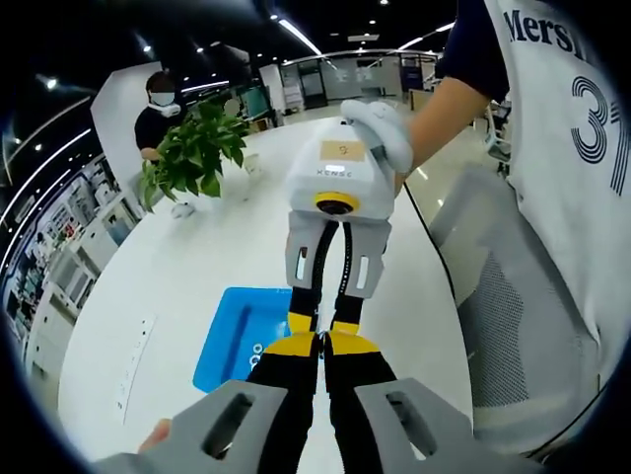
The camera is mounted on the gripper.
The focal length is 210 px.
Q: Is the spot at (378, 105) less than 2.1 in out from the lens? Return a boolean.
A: false
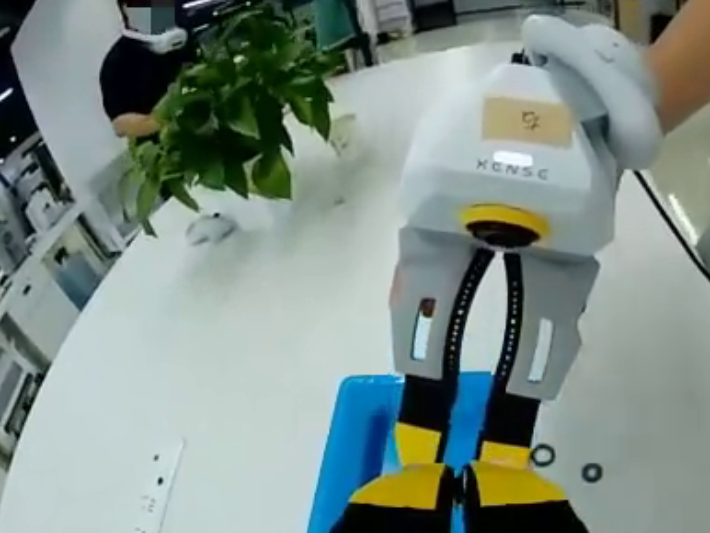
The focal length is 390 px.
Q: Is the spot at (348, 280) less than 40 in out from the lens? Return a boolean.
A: true
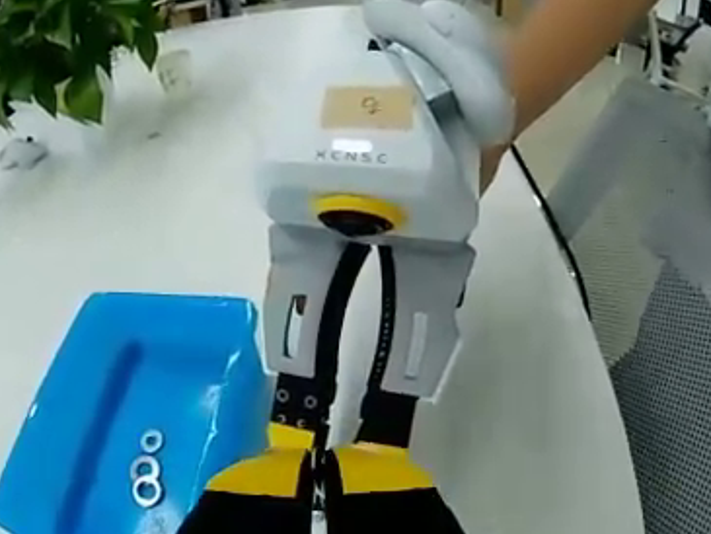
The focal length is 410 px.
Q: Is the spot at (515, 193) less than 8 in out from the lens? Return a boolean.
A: false
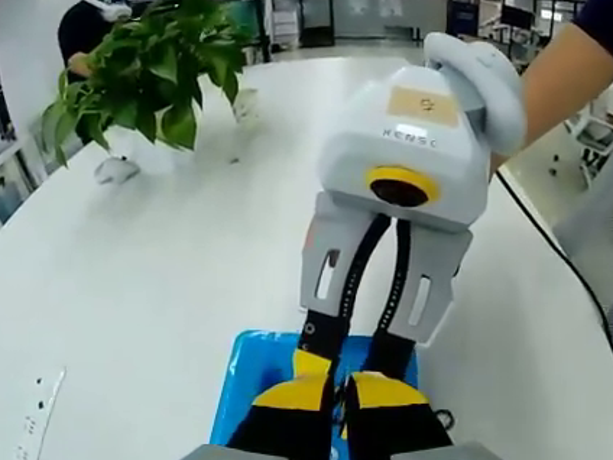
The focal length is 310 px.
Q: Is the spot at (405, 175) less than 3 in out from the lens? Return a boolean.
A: false
